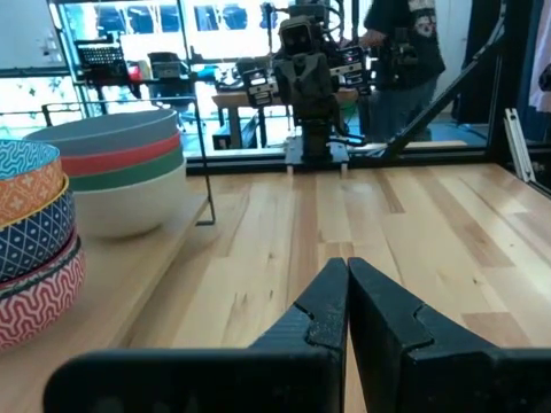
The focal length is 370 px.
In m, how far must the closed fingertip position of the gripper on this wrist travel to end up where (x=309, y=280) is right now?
0.303

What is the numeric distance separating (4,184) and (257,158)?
601 millimetres

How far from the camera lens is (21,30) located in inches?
163.67

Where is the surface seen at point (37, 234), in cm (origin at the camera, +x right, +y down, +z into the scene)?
(-15.1, 1.8, 25.0)

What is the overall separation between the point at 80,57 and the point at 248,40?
164.2cm

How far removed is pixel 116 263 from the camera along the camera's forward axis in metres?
0.386

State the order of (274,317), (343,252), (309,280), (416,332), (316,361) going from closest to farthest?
(316,361), (416,332), (274,317), (309,280), (343,252)

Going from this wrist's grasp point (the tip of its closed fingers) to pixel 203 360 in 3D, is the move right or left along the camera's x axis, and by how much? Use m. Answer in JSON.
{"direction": "left", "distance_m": 0.027}

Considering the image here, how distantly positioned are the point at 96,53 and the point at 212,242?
3.960 m

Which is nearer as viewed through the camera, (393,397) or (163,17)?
(393,397)

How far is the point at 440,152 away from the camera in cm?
74.8

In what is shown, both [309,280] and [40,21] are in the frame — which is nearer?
[309,280]

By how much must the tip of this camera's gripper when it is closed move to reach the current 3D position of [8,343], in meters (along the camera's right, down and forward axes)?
(-0.201, 0.073, 0.160)

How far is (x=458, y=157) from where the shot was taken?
0.722 m

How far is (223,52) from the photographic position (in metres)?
4.025

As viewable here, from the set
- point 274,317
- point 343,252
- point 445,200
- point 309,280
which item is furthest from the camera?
point 445,200

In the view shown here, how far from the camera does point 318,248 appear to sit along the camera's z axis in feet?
1.526

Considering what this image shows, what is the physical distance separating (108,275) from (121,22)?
171.33 inches

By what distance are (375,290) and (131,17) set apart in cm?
458.7

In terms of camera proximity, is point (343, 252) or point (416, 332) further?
point (343, 252)

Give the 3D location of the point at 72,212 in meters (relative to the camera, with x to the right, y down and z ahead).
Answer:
(-0.148, 0.005, 0.287)

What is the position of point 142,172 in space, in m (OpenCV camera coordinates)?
(-0.131, -0.034, 0.386)

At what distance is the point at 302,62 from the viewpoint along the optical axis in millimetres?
537

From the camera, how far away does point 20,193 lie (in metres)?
0.235

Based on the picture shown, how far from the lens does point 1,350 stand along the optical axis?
0.268m

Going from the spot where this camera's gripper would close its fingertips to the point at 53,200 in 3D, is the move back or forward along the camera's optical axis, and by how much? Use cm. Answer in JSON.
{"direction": "forward", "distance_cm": 15.0}

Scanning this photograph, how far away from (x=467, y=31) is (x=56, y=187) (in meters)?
4.474
